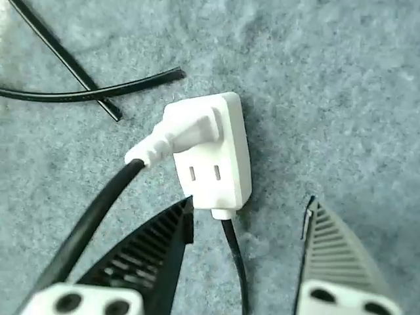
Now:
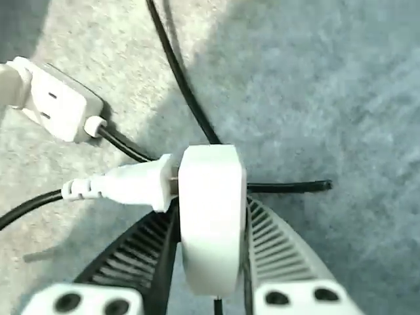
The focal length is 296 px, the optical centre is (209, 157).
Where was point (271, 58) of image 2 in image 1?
out of view
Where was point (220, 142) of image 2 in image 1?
[71, 53]
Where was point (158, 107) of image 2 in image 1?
[5, 33]
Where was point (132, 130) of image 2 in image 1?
out of view
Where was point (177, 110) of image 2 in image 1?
[22, 31]
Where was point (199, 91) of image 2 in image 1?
[36, 4]
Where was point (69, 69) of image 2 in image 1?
out of view
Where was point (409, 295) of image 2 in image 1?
[283, 167]
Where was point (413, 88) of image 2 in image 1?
out of view
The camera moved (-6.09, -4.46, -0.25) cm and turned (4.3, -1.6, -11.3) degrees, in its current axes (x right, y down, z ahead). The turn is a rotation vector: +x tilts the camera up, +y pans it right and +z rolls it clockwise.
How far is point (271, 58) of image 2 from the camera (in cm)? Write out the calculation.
In image 1: out of view, so can't triangulate
Estimated depth ≈ 14.5 cm
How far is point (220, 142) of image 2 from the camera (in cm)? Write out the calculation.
In image 1: (71, 53)
Lens distortion: small
Corrected for the turn = (71, 53) rotated by (-4.3, 1.6, 11.3) degrees = (104, 55)
Shift in x = 104 - 220 = -116 px
Pixels from centre = 104 - 209 = -105 px
Depth = (focal length · move right - pixels from centre · move ahead) / shift = (296 · (-6.09) - (-105) · (-0.25)) / (-116) = (-1802.64 - 26.25) / (-116) = -1828.89 / (-116) = 15.8 cm
